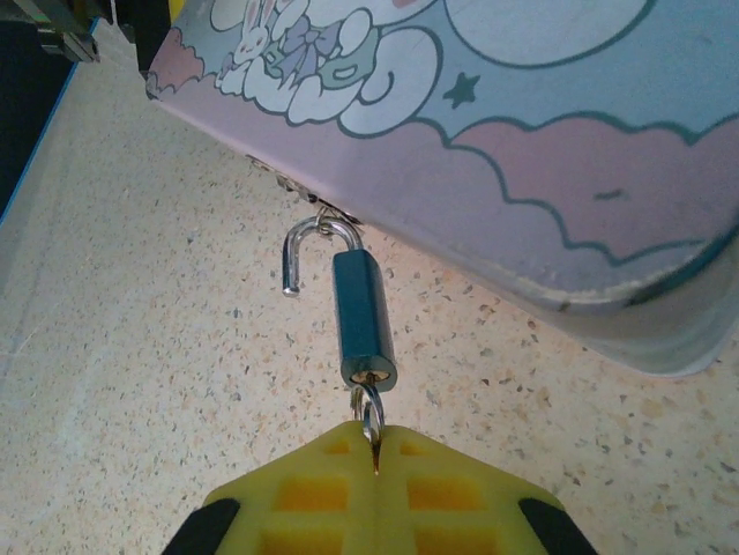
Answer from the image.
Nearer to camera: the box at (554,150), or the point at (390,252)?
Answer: the box at (554,150)
